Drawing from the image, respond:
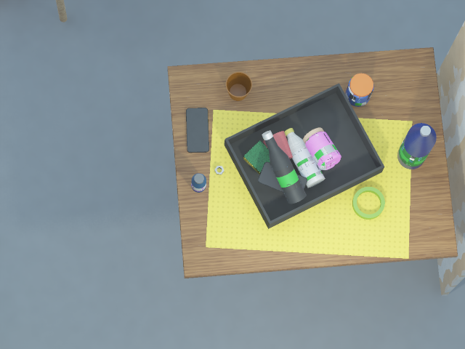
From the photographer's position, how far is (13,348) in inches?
230.02

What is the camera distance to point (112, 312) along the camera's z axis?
5884 millimetres

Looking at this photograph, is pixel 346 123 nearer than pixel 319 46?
Yes

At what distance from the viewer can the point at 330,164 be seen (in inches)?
202.71

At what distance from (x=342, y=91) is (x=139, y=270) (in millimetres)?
1126

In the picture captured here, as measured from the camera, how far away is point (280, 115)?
206.11 inches

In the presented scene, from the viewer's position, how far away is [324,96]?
17.317 ft

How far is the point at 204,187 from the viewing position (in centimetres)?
518.6

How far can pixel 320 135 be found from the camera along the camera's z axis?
5147mm

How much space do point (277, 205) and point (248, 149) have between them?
200 millimetres

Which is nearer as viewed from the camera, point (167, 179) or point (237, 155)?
point (237, 155)

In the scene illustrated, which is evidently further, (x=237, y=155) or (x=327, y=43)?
(x=327, y=43)

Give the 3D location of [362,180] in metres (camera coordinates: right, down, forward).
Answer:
(0.405, 0.019, 5.227)

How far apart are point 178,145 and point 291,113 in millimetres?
369

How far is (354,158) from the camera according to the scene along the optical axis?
5.26m

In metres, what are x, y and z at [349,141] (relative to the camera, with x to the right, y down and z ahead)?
(0.368, -0.104, 5.275)

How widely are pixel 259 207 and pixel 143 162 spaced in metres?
0.95
